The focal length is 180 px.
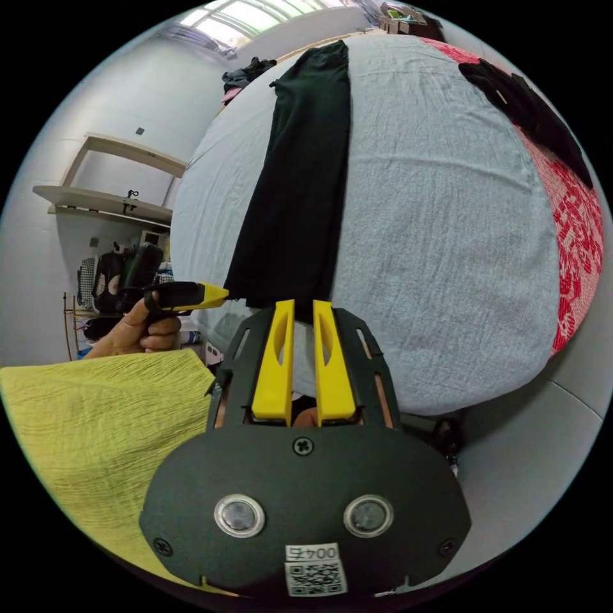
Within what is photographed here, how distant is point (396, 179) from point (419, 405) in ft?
0.958

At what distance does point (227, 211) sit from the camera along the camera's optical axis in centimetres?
37.5

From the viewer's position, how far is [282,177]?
0.897 ft

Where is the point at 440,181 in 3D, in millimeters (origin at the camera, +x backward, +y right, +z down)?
(-154, 171, -167)

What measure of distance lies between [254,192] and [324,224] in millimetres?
191

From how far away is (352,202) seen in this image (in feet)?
0.712

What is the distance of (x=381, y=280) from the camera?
0.657ft

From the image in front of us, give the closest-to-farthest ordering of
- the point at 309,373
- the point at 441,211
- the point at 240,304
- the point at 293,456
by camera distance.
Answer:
the point at 293,456, the point at 441,211, the point at 309,373, the point at 240,304

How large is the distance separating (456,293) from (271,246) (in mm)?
270

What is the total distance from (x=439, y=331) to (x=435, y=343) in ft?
0.045

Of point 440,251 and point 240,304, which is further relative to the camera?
point 240,304

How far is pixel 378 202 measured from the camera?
0.199m

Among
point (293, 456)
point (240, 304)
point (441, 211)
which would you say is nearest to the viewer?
point (293, 456)

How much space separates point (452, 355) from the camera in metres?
0.157

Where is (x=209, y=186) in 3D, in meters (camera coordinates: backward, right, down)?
(-0.453, -0.328, -0.414)

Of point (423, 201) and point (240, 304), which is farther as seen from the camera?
point (240, 304)

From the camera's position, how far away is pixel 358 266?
0.707 ft

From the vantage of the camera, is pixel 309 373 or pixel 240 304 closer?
pixel 309 373

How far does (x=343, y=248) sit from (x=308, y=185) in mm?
130

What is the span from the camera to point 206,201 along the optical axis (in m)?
0.448

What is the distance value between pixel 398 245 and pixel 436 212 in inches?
2.65

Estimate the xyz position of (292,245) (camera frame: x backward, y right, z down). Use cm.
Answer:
(-25.9, -2.3, -10.0)

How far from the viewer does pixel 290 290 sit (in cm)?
25.7
